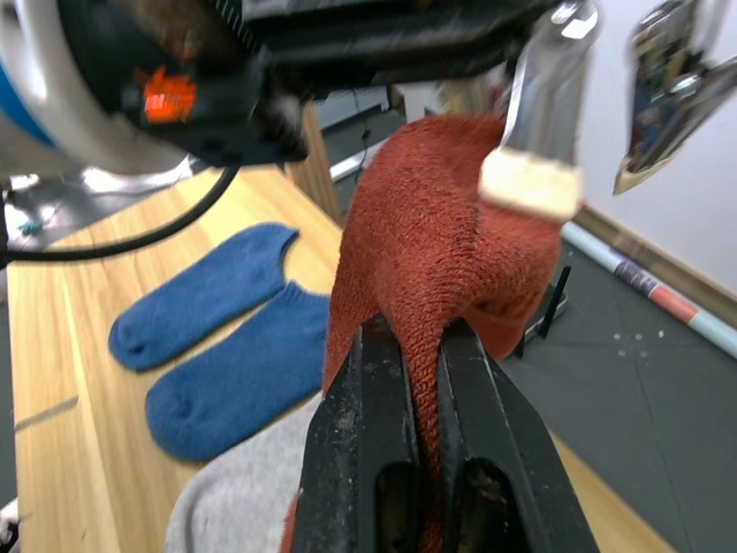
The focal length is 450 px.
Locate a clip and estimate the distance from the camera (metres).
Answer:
(540, 133), 0.088 metres

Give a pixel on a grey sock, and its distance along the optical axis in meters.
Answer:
(235, 500), 0.261 meters

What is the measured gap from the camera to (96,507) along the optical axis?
28.1cm

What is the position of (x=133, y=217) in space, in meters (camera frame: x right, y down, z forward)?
(-0.266, -0.064, 0.501)

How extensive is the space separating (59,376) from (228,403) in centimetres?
16.8

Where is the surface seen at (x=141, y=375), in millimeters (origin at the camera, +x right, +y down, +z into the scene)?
(-179, 79, 349)

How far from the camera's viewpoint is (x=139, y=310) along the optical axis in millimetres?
384

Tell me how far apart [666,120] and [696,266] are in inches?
44.08

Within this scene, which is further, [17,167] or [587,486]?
[587,486]

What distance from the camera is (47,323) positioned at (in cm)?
40.5

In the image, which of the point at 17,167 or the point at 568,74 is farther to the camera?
the point at 17,167

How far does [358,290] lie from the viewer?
0.10 m

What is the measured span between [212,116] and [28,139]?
2.40 inches

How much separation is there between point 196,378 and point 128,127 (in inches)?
9.79

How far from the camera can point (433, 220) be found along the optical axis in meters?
0.08

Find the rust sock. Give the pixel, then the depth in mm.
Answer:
[431,247], 77 mm

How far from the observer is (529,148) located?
0.288ft

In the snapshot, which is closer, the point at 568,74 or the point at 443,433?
the point at 443,433

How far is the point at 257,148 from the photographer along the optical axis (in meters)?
0.11

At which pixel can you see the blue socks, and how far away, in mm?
[206,298], 386 mm

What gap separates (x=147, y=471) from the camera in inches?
11.47
